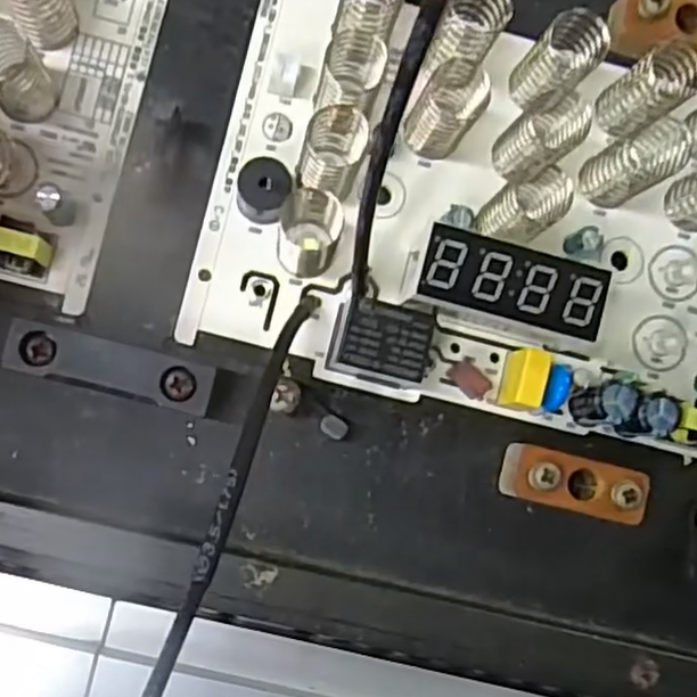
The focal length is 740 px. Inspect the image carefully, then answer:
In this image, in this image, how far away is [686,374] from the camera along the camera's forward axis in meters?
0.18

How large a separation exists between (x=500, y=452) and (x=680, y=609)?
5.7cm

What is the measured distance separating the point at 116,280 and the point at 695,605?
0.15 meters

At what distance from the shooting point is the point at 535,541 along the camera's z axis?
7.00 inches

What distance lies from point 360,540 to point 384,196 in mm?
81

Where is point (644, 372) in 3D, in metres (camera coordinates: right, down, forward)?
(0.070, 0.006, 0.183)

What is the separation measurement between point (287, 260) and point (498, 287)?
0.05 m

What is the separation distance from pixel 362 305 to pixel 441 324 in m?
0.02

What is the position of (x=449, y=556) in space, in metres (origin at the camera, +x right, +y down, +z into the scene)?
(0.024, 0.049, 0.175)

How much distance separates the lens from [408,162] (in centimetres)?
18.0

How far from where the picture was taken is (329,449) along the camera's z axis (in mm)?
170

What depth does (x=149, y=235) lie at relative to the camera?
6.69 inches

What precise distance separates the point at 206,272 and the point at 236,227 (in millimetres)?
13

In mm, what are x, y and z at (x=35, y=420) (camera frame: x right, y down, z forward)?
(-70, 16, 162)

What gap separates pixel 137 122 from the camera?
17.2 centimetres

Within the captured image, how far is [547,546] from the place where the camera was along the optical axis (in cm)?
17.8

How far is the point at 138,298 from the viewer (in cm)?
16.8

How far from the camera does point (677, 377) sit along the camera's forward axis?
18.4 centimetres
